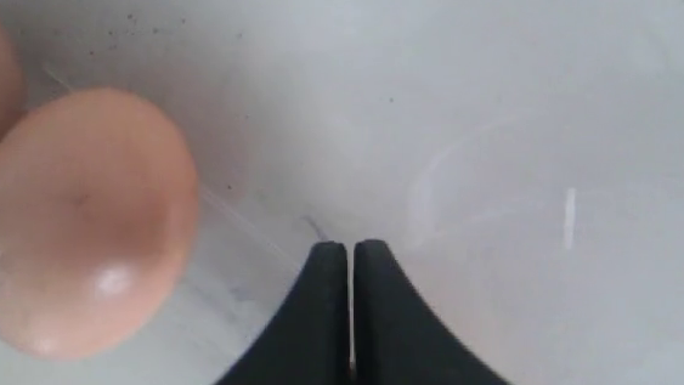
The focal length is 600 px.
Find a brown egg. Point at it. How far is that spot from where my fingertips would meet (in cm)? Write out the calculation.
Where the fingertips would meet: pixel (349, 287), depth ≈ 12.0 cm
Brown egg: pixel (83, 210), depth ≈ 10.5 cm
Forward = object depth - fingertip depth = 10.5 - 12.0 = -1.5 cm
Right of the fingertips ≈ -4.7 cm
Down from the fingertips ≈ -1.8 cm
Distance = √(forward² + right² + down²) = √((-1.5)² + (-4.7)² + (-1.8)²) = 5.3 cm
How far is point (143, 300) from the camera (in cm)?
11.7
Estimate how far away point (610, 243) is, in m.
0.131
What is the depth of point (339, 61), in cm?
12.8
